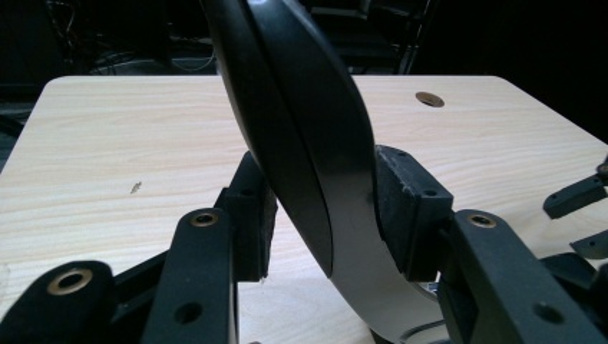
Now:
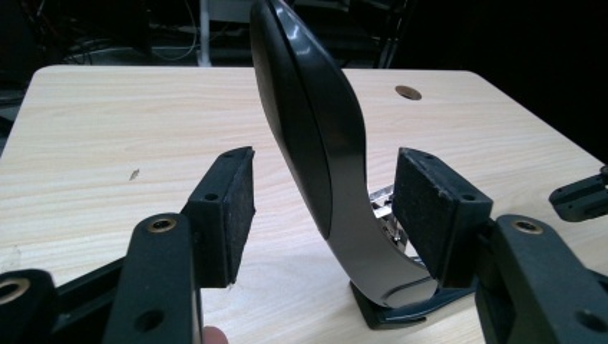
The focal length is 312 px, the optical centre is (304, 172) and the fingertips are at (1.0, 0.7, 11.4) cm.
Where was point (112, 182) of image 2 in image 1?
[112, 196]
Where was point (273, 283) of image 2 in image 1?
[278, 309]
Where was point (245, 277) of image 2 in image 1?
[247, 302]
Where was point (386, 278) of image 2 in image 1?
[402, 317]
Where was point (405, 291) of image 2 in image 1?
[423, 332]
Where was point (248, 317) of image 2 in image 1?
out of view
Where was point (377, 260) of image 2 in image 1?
[393, 300]
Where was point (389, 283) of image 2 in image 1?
[406, 322]
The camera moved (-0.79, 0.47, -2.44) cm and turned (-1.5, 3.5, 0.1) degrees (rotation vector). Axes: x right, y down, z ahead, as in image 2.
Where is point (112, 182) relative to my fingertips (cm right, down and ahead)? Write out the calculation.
Same point in image 1: (112, 196)
Lens distortion: small
Corrected for the turn = (112, 196) rotated by (1.5, -3.5, -0.1) degrees = (85, 189)
Shift in x = 85 - 112 = -27 px
Pixels from centre = 85 - 304 = -219 px
Depth = (focal length * move right - pixels from centre * move ahead) / shift = (312 * (-0.79) - (-219) * (-2.44)) / (-27) = (-246.48 - 534.36) / (-27) = -780.84 / (-27) = 28.9 cm
Right of the camera = (x - centre x) * depth / focal length = (112 - 304) * 28.9 / 312 = -17.8 cm
Down from the camera = (y - centre y) * depth / focal length = (182 - 172) * 28.9 / 312 = 0.9 cm
Offset = (right, down, depth) - fingertips = (-17.8, 0.9, 28.9) - (1.0, 0.7, 11.4) = (-18.8, 0.2, 17.5) cm
Between the fingers? no
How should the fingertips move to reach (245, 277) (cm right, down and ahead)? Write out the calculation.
Same point in image 1: (247, 302)
Lens distortion: small
Corrected for the turn = (247, 302) rotated by (1.5, -3.5, -0.1) degrees = (228, 294)
Shift in x = 228 - 245 = -17 px
Pixels from centre = 228 - 304 = -76 px
Depth = (focal length * move right - pixels from centre * move ahead) / shift = (312 * (-0.79) - (-76) * (-2.44)) / (-17) = (-246.48 - 185.44) / (-17) = -431.92 / (-17) = 25.4 cm
Right of the camera = (x - centre x) * depth / focal length = (245 - 304) * 25.4 / 312 = -4.8 cm
Down from the camera = (y - centre y) * depth / focal length = (277 - 172) * 25.4 / 312 = 8.5 cm
Offset = (right, down, depth) - fingertips = (-4.8, 8.5, 25.4) - (1.0, 0.7, 11.4) = (-5.8, 7.8, 14.0) cm
Between the fingers? no
